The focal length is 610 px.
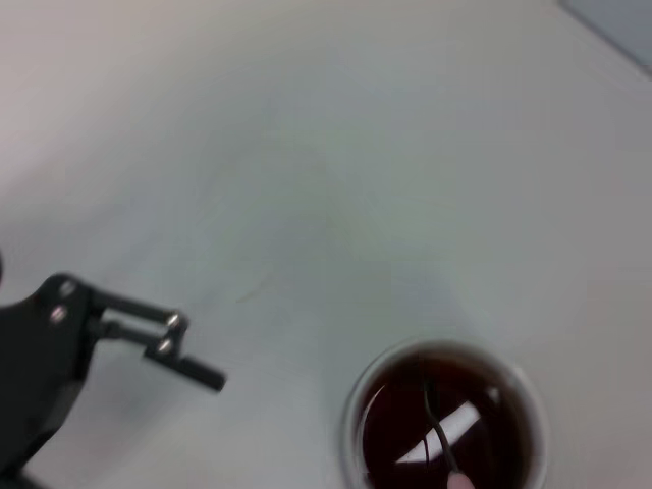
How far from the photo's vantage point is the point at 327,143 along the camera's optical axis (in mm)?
391

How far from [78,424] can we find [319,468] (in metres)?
0.135

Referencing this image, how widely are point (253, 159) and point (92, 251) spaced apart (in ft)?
0.371

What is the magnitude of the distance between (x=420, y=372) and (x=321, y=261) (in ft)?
0.281

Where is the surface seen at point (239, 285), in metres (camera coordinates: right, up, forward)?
(-0.055, -0.023, 0.363)

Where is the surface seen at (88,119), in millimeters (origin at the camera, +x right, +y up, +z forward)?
(-162, 84, 413)

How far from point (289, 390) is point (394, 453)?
0.065 metres

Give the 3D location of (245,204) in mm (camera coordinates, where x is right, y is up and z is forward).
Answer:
(-54, 26, 381)

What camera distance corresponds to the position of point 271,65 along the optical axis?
415mm

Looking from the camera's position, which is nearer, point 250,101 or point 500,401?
point 500,401

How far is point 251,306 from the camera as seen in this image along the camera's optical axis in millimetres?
358

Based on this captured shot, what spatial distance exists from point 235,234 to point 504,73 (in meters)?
0.199

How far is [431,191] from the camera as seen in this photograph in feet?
1.225

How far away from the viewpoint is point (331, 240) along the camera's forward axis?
36.8 centimetres

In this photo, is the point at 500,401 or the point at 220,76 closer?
the point at 500,401

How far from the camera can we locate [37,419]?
185mm

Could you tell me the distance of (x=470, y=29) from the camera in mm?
411

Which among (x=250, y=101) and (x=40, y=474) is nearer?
(x=40, y=474)

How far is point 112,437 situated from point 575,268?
0.272m

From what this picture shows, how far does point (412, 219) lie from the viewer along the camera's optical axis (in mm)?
368

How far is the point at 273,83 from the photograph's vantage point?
0.410 m
